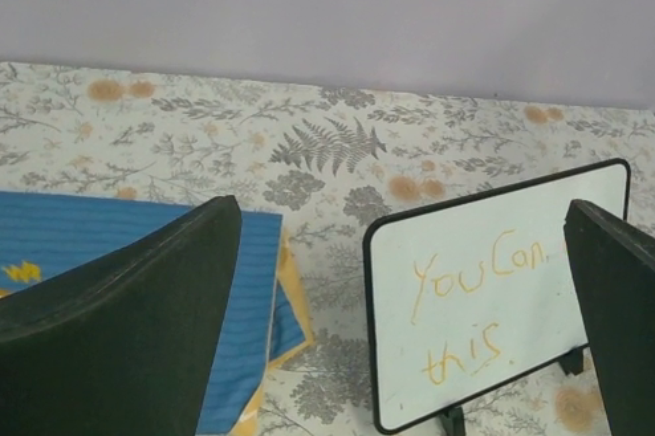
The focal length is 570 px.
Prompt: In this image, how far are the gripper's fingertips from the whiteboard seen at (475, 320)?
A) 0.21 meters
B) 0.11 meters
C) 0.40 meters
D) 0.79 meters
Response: C) 0.40 meters

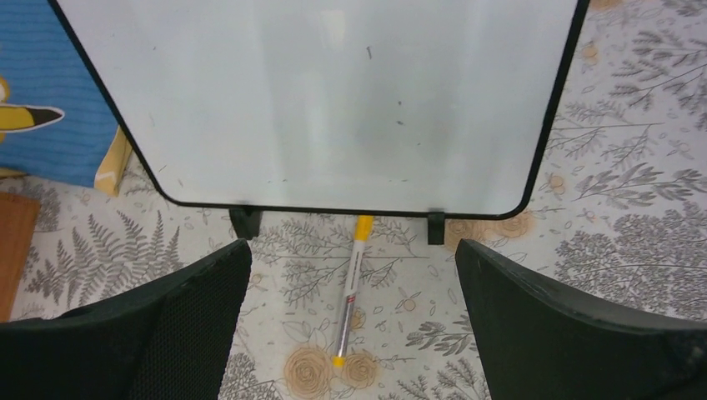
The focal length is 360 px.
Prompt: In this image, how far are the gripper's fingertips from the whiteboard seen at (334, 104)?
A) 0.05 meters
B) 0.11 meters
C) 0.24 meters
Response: B) 0.11 meters

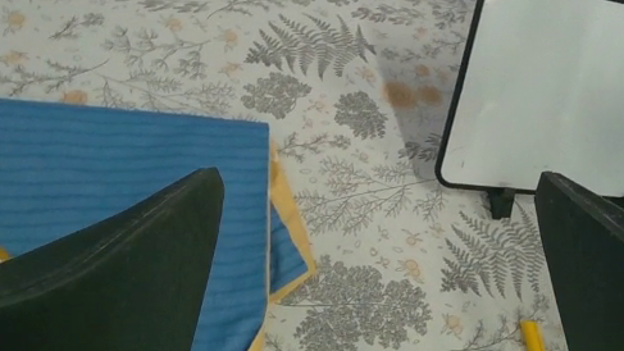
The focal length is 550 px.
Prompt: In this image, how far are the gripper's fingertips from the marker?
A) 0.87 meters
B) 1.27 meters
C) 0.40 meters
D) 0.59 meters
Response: C) 0.40 meters

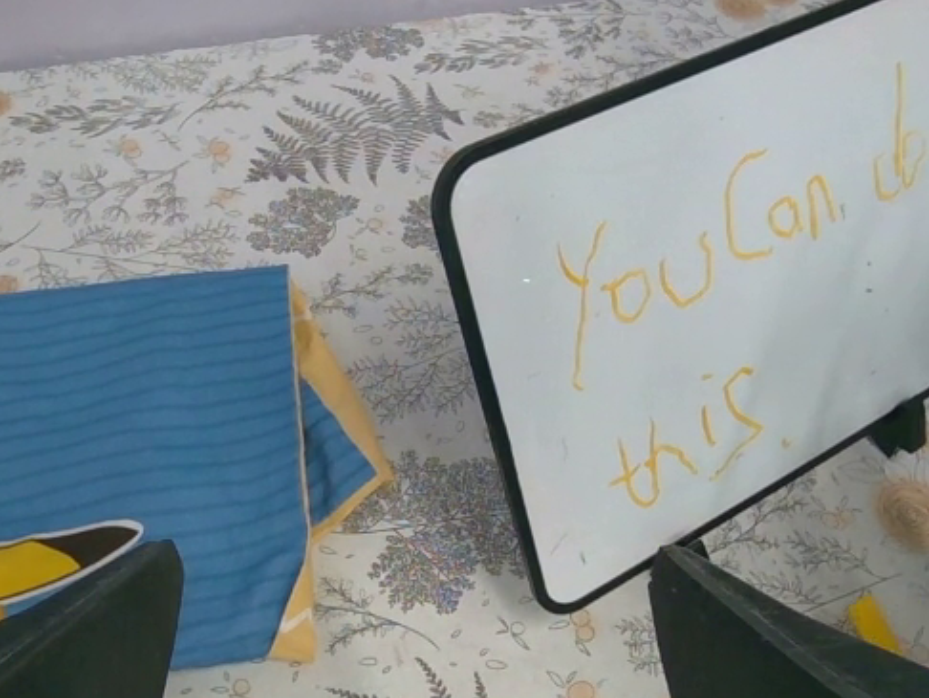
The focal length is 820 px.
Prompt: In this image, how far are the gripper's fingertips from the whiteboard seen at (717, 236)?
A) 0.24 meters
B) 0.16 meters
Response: A) 0.24 meters

